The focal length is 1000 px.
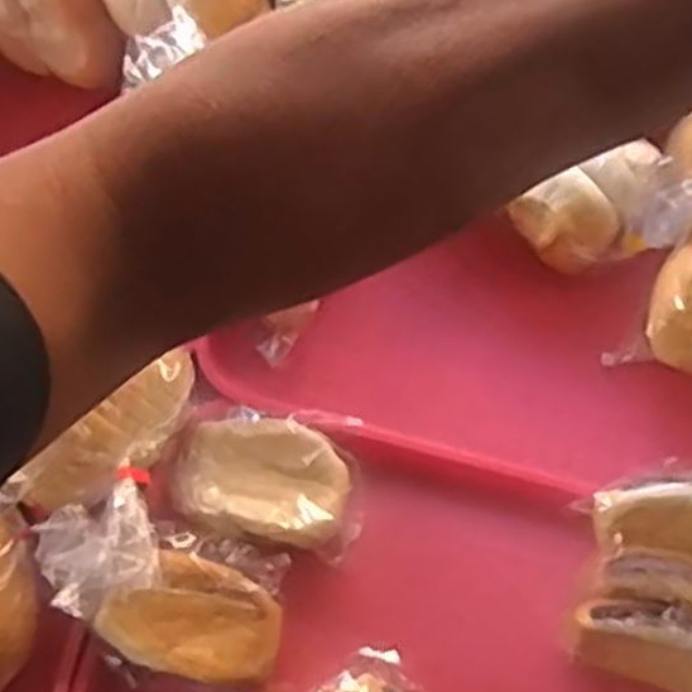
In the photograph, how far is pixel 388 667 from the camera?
0.620 m

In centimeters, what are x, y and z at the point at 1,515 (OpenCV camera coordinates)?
(-20.7, 10.3, 61.1)

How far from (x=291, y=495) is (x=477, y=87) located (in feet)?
1.398

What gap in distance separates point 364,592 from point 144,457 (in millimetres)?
170

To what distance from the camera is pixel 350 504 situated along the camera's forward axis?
661 millimetres

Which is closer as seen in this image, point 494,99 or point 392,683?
point 494,99

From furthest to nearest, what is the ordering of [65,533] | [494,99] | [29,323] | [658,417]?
[658,417] → [65,533] → [494,99] → [29,323]

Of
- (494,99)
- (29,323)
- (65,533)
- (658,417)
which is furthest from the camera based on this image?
(658,417)

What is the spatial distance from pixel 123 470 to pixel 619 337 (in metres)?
0.350

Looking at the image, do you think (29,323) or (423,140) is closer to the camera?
(29,323)

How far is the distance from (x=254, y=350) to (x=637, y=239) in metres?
0.275

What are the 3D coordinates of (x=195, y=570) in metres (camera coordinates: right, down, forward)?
(-0.093, 0.139, 0.620)

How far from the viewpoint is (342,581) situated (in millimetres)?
659

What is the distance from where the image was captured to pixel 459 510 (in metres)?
0.666

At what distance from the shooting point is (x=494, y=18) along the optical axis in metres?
0.257

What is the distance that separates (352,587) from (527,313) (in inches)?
8.97

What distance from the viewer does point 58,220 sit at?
250 mm

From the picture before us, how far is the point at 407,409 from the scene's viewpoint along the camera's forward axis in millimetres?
715

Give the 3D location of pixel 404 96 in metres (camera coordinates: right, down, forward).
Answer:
(0.015, -0.064, 0.259)

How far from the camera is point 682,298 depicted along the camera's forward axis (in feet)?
2.099

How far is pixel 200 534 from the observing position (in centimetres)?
63.4

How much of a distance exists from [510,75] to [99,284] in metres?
0.117
